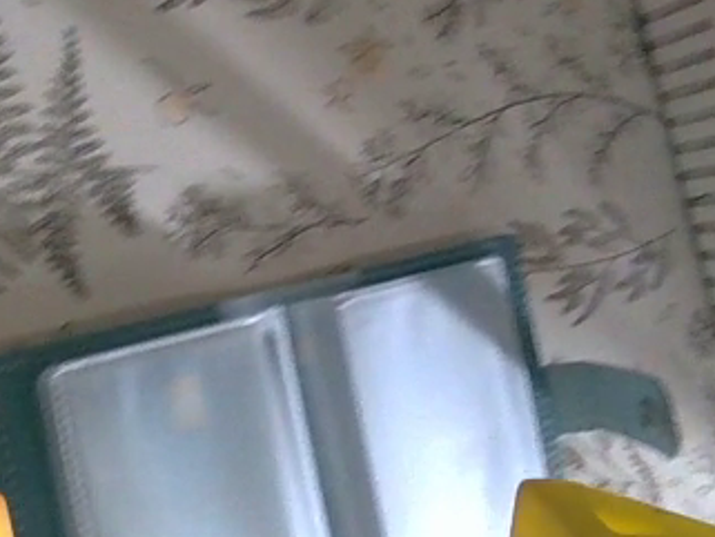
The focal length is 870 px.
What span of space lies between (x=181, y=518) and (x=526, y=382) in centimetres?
11.2

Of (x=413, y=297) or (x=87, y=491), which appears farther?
(x=413, y=297)

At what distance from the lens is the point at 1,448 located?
0.548ft

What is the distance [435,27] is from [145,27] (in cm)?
9.6

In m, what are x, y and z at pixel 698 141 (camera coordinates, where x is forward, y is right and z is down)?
(0.317, 0.118, -0.045)

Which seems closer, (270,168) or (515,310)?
(270,168)

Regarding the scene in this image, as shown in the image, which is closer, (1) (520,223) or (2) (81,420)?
(2) (81,420)

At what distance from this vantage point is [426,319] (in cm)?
23.3

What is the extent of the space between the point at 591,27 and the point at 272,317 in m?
0.172

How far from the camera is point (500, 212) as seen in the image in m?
0.268

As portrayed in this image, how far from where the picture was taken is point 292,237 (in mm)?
220

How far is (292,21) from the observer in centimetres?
22.8

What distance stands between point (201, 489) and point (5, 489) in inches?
1.63

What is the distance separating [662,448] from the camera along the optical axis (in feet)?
0.774

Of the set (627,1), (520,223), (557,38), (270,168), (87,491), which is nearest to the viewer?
(87,491)

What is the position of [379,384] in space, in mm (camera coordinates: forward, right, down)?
(221, 5, 29)

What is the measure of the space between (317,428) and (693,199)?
0.185 meters

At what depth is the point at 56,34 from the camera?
18.7cm

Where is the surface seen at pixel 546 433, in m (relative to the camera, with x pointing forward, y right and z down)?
(0.258, 0.053, 0.046)

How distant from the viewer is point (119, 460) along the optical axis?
177 millimetres

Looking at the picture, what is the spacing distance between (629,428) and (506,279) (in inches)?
1.98

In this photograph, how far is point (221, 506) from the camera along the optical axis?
190mm

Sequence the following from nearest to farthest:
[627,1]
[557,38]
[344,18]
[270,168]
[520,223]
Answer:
1. [270,168]
2. [344,18]
3. [520,223]
4. [557,38]
5. [627,1]
